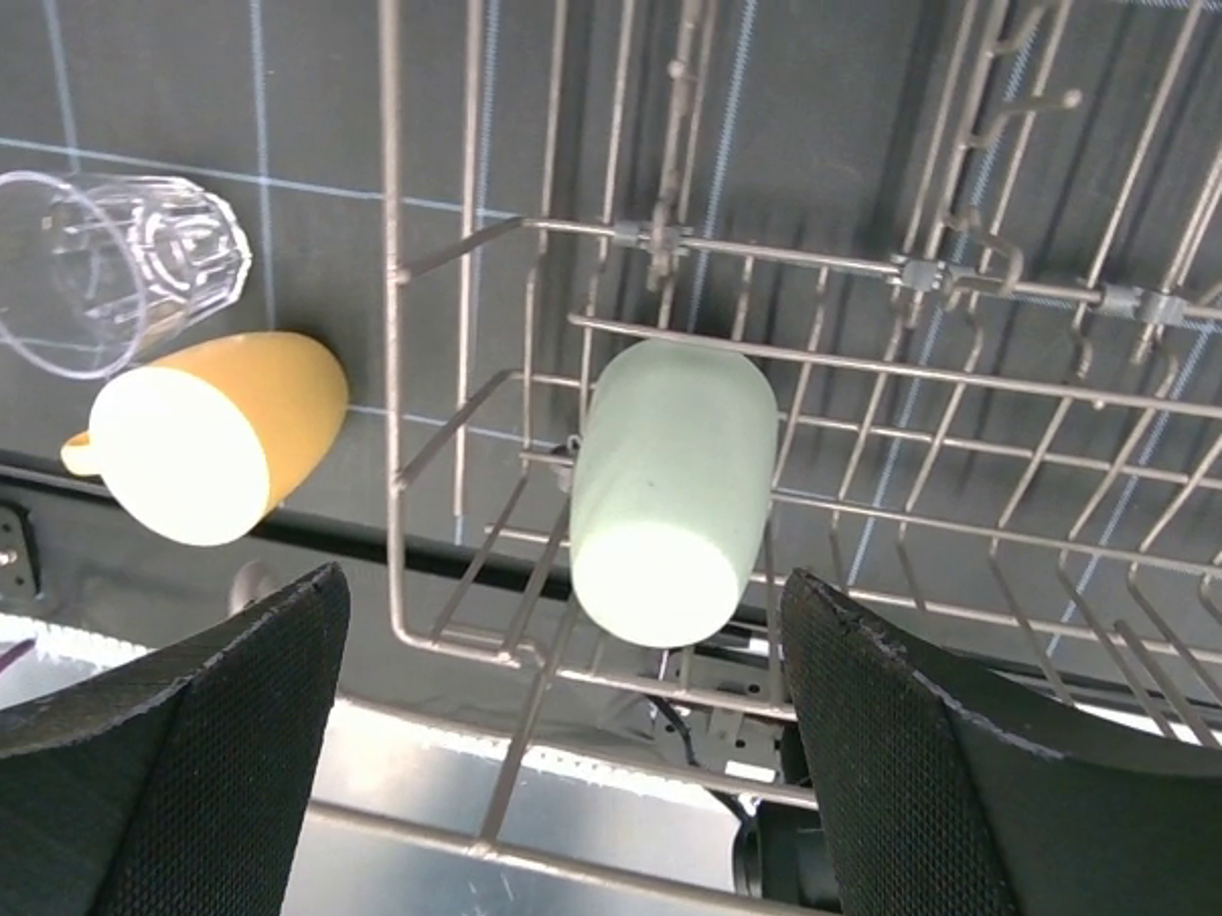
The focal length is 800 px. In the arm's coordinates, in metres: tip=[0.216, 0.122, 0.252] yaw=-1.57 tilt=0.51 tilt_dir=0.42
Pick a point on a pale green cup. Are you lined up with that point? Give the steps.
Pale green cup: at (675, 465)
Spot straight below the gripper: (664, 366)
Error right in the image ~ 0.011 m
Error up in the image ~ -0.018 m
Image right, in the arm's axes = (cos(yaw), sin(yaw)) = (cos(-1.57), sin(-1.57)) = (0.001, -1.000)
Image up, in the arm's axes = (-sin(yaw), cos(yaw)) = (1.000, 0.001)
Move = error right * image right + error up * image up = 0.011 * (0.001, -1.000) + (-0.018) * (1.000, 0.001) = (-0.018, -0.011) m
New position = tip + move = (0.216, 0.122) + (-0.018, -0.011) = (0.198, 0.111) m
Length of the move = sqrt((-0.018)**2 + (-0.011)**2) = 0.021 m
Lined up (within 0.02 m)? 0.021 >= 0.02, so no
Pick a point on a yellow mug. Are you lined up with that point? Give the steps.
Yellow mug: at (201, 436)
Spot straight below the gripper: (664, 366)
Error right in the image ~ -0.186 m
Error up in the image ~ -0.037 m
Image right, in the arm's axes = (cos(yaw), sin(yaw)) = (cos(-1.57), sin(-1.57)) = (0.001, -1.000)
Image up, in the arm's axes = (-sin(yaw), cos(yaw)) = (1.000, 0.001)
Move = error right * image right + error up * image up = -0.186 * (0.001, -1.000) + (-0.037) * (1.000, 0.001) = (-0.037, 0.186) m
New position = tip + move = (0.216, 0.122) + (-0.037, 0.186) = (0.179, 0.308) m
Length of the move = sqrt((-0.037)**2 + 0.186**2) = 0.190 m
Lined up (within 0.02 m)? 0.190 >= 0.02, so no
